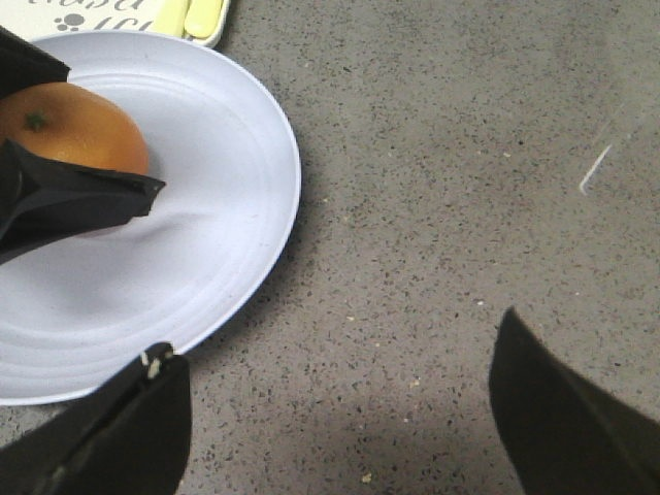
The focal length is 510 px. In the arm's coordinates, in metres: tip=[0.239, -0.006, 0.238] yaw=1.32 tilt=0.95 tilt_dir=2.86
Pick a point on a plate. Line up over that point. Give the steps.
Plate: pixel (88, 299)
Where the gripper would land: (331, 469)
Error right in the image ≈ -0.120 m
Error up in the image ≈ 0.079 m
Image right, in the arm's axes = (cos(yaw), sin(yaw)) = (cos(1.32), sin(1.32)) = (0.248, 0.969)
Image up, in the arm's axes = (-sin(yaw), cos(yaw)) = (-0.969, 0.248)
Move = error right * image right + error up * image up = -0.120 * (0.248, 0.969) + 0.079 * (-0.969, 0.248) = (-0.106, -0.097) m
Goal = tip + move = (0.239, -0.006) + (-0.106, -0.097) = (0.133, -0.103) m
Distance to move = sqrt((-0.106)^2 + (-0.097)^2) = 0.144 m
Lined up to begin with (within 0.02 m)? 0.144 >= 0.02, so no
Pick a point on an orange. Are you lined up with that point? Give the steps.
Orange: pixel (65, 123)
Where the gripper would land: (331, 469)
Error right in the image ≈ -0.122 m
Error up in the image ≈ 0.139 m
Image right, in the arm's axes = (cos(yaw), sin(yaw)) = (cos(1.32), sin(1.32)) = (0.248, 0.969)
Image up, in the arm's axes = (-sin(yaw), cos(yaw)) = (-0.969, 0.248)
Move = error right * image right + error up * image up = -0.122 * (0.248, 0.969) + 0.139 * (-0.969, 0.248) = (-0.165, -0.084) m
Goal = tip + move = (0.239, -0.006) + (-0.165, -0.084) = (0.074, -0.090) m
Distance to move = sqrt((-0.165)^2 + (-0.084)^2) = 0.185 m
Lined up (within 0.02 m)? 0.185 >= 0.02, so no
